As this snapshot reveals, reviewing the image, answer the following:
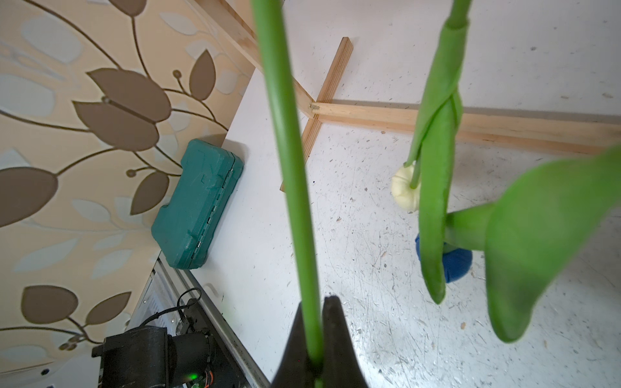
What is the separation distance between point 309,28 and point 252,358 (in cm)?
59.6

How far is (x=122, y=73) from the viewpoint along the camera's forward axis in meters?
0.42

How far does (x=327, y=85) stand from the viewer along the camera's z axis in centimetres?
36.7

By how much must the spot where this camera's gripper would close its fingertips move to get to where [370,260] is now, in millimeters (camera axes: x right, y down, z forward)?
(68, 30, 174)

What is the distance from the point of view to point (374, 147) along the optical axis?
0.30 meters

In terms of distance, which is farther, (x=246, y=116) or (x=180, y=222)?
(x=246, y=116)

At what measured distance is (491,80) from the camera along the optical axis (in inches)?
9.75

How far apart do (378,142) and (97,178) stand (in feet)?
1.80

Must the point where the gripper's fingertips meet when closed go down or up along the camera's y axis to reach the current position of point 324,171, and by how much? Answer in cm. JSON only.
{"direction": "up", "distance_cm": 7.8}

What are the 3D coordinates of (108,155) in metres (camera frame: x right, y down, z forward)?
(-0.421, -0.065, 0.441)

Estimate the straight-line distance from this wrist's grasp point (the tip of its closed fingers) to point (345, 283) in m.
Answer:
0.20

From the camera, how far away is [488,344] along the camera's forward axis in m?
0.19

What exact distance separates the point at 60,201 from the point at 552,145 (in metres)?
0.73

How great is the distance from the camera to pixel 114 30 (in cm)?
39.7

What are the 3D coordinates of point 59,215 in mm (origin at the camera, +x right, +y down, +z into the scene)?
(-491, 47, 417)

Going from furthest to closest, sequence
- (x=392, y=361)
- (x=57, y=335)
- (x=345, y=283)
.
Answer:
1. (x=57, y=335)
2. (x=345, y=283)
3. (x=392, y=361)

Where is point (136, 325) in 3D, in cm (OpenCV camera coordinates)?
(-44.1, 31.3, 53.5)

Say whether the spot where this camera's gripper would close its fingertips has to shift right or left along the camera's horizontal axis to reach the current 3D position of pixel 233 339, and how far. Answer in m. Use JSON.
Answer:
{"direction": "left", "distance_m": 0.138}

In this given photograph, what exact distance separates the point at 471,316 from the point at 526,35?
0.945 feet

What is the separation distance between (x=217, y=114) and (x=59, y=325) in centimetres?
55.0

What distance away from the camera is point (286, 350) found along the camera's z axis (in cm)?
7.0

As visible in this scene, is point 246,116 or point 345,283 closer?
point 345,283

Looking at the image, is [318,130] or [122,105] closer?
[318,130]

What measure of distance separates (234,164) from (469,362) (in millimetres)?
444

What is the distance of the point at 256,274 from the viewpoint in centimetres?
36.9

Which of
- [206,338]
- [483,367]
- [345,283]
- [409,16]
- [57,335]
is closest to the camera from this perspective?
[483,367]

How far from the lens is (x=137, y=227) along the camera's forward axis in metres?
0.52
